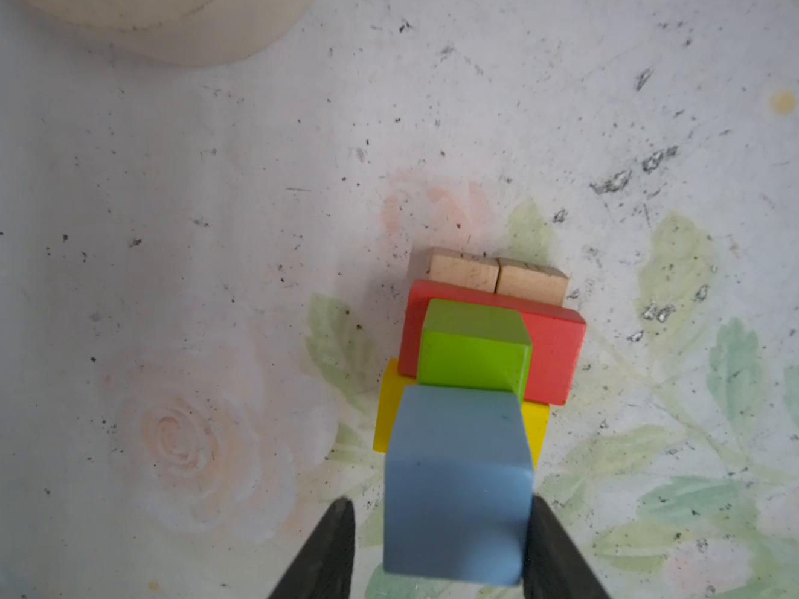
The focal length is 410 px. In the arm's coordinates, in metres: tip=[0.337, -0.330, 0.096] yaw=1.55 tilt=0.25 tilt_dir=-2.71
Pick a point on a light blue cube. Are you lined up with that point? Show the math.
Light blue cube: pixel (457, 540)
Where the gripper would land: (435, 528)
Offset right in the picture ≈ 0.005 m
Offset up in the picture ≈ 0.005 m, ignoring height (the point only appears below the landing spot because of the viewpoint)
Picture right, in the arm's axes = (cos(yaw), sin(yaw)) = (cos(1.55), sin(1.55)) = (0.021, 1.000)
Picture up, in the arm's axes = (-sin(yaw), cos(yaw)) = (-1.000, 0.021)
Move = offset right × picture right + offset up × picture up = 0.005 × (0.021, 1.000) + 0.005 × (-1.000, 0.021) = (-0.005, 0.005) m
New position = tip + move = (0.337, -0.330) + (-0.005, 0.005) = (0.332, -0.325) m
Distance to move = √((-0.005)² + 0.005²) = 0.007 m
Lined up (within 0.02 m)? 0.007 < 0.02, so yes
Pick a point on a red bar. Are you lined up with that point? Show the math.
Red bar: pixel (555, 352)
Where the gripper would land: (435, 528)
Offset right in the picture ≈ 0.035 m
Offset up in the picture ≈ 0.022 m
Picture right, in the arm's axes = (cos(yaw), sin(yaw)) = (cos(1.55), sin(1.55)) = (0.021, 1.000)
Picture up, in the arm's axes = (-sin(yaw), cos(yaw)) = (-1.000, 0.021)
Move = offset right × picture right + offset up × picture up = 0.035 × (0.021, 1.000) + 0.022 × (-1.000, 0.021) = (-0.021, 0.035) m
New position = tip + move = (0.337, -0.330) + (-0.021, 0.035) = (0.316, -0.295) m
Distance to move = √((-0.021)² + 0.035²) = 0.041 m
Lined up (within 0.02 m)? 0.041 ≥ 0.02, so no
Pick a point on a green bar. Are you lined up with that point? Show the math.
Green bar: pixel (473, 352)
Where the gripper would land: (435, 528)
Offset right in the picture ≈ 0.007 m
Offset up in the picture ≈ 0.032 m
Picture right, in the arm's axes = (cos(yaw), sin(yaw)) = (cos(1.55), sin(1.55)) = (0.021, 1.000)
Picture up, in the arm's axes = (-sin(yaw), cos(yaw)) = (-1.000, 0.021)
Move = offset right × picture right + offset up × picture up = 0.007 × (0.021, 1.000) + 0.032 × (-1.000, 0.021) = (-0.032, 0.008) m
New position = tip + move = (0.337, -0.330) + (-0.032, 0.008) = (0.305, -0.322) m
Distance to move = √((-0.032)² + 0.008²) = 0.033 m
Lined up (within 0.02 m)? 0.033 ≥ 0.02, so no
